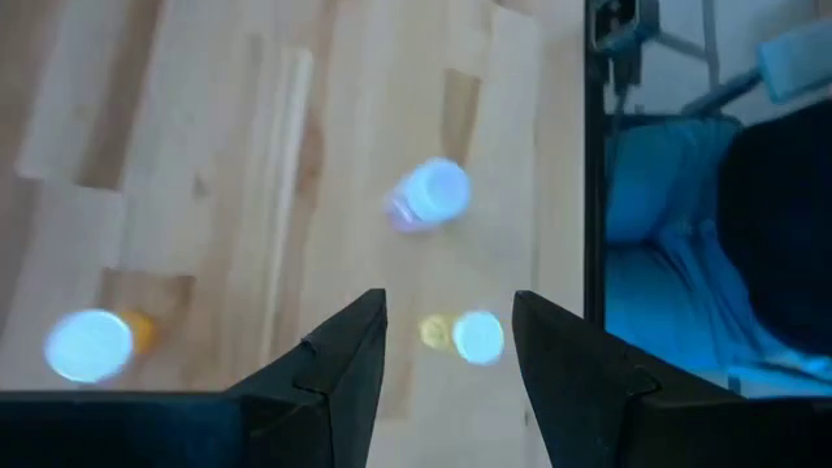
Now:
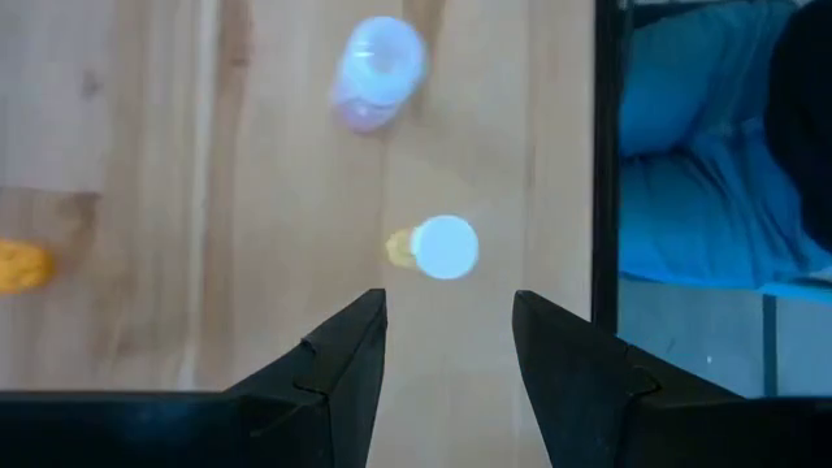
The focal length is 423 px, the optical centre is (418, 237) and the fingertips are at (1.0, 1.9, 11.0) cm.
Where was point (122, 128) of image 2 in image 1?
[220, 223]
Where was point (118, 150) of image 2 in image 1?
[215, 241]
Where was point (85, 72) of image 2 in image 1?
[196, 178]
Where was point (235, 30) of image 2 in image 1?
[312, 147]
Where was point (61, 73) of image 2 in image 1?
[179, 178]
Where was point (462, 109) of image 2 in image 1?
[484, 219]
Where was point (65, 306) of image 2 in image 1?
[160, 372]
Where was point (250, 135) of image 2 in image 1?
[318, 232]
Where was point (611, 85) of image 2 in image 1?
[599, 179]
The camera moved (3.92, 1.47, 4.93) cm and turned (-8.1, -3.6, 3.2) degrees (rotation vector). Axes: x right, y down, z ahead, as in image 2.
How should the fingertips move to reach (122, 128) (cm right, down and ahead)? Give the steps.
Same point in image 1: (220, 223)
Lens distortion: small
Corrected for the turn = (220, 223) rotated by (8.1, 3.6, -3.2) degrees = (247, 174)
Parallax in x = 247 − 122 = 125 px
Pixels from centre = 247 − 418 = -171 px
Depth = (focal length × move right − pixels from centre × move ahead) ÷ parallax = (423 × 3.92 − (-171) × 4.93) ÷ 125 = (1658.16 − (-843.03)) ÷ 125 = 2501.19 ÷ 125 = 20.0 cm
Right of the camera ≈ -14.2 cm
Down from the camera ≈ -5.3 cm
From the fingertips = (right, down, depth) − fingertips = (-14.2, -5.3, 20.0) − (1.0, 1.9, 11.0) = (-15.2, -7.2, 9.0) cm
Between the fingers? no
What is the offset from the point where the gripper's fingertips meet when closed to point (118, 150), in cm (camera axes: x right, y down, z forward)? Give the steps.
Same point in image 1: (215, 241)
Lens distortion: small
Corrected for the turn = (215, 241) rotated by (8.1, 3.6, -3.2) degrees = (244, 192)
Parallax in x = 244 − 118 = 126 px
Pixels from centre = 244 − 418 = -174 px
Depth = (focal length × move right − pixels from centre × move ahead) ÷ parallax = (423 × 3.92 − (-174) × 4.93) ÷ 126 = (1658.16 − (-857.82)) ÷ 126 = 2515.98 ÷ 126 = 20.0 cm
Right of the camera ≈ -14.4 cm
Down from the camera ≈ -4.2 cm
From the fingertips = (right, down, depth) − fingertips = (-14.4, -4.2, 20.0) − (1.0, 1.9, 11.0) = (-15.4, -6.1, 9.0) cm
Between the fingers? no
